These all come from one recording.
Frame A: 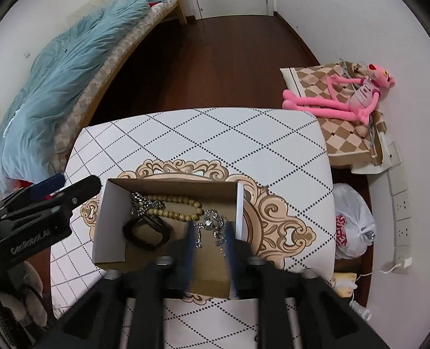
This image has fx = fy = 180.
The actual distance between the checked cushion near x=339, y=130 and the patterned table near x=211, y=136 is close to 20 inches.
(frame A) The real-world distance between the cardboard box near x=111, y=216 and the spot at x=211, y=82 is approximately 40 inches.
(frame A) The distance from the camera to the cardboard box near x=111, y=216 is 8 inches.
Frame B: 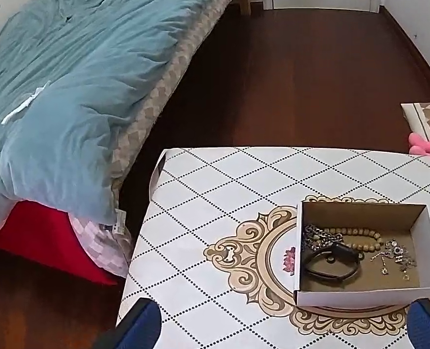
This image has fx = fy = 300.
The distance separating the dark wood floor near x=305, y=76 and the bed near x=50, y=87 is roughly 49 inches.
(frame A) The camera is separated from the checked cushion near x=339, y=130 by 20 inches.
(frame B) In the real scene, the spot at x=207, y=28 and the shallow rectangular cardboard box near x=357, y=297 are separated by 44 inches, point to point.
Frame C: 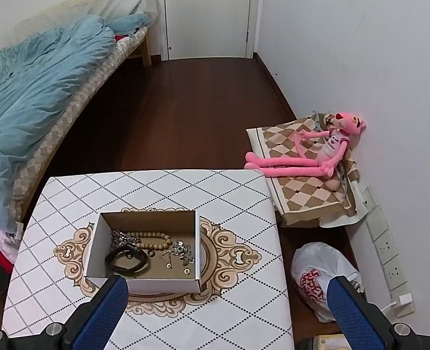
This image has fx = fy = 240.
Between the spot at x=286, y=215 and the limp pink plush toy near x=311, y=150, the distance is 14 inches.
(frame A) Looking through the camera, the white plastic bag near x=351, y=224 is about 17 inches away.
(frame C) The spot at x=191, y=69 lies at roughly 84 inches from the camera.
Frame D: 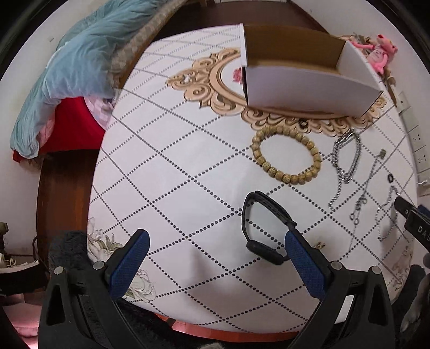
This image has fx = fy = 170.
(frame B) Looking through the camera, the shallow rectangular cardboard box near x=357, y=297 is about 11 inches away.
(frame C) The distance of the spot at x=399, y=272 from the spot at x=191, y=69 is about 87 inches.
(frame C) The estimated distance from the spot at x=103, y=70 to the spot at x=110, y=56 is 6 inches.
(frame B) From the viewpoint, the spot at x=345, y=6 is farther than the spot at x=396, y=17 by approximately 14 inches.
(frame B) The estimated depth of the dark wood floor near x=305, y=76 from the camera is 58 inches.
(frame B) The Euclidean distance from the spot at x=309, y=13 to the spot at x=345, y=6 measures 13 inches.
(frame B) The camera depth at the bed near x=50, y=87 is 22 inches.
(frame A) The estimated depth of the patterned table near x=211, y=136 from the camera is 11 inches.
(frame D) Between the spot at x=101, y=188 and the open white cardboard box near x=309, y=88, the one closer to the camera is the open white cardboard box near x=309, y=88.
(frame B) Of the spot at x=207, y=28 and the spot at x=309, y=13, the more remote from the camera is the spot at x=309, y=13.
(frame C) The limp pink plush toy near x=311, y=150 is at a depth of 37 inches.
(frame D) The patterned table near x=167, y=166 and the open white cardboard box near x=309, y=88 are 8 inches apart.
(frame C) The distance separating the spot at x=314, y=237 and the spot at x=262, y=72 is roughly 68 inches.
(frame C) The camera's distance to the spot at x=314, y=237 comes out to 35 inches.
